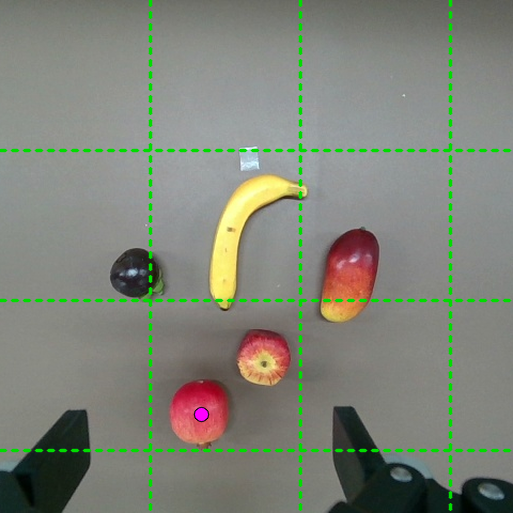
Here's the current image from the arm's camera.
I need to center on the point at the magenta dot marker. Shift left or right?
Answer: left
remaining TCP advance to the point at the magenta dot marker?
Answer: 33.1 centimeters
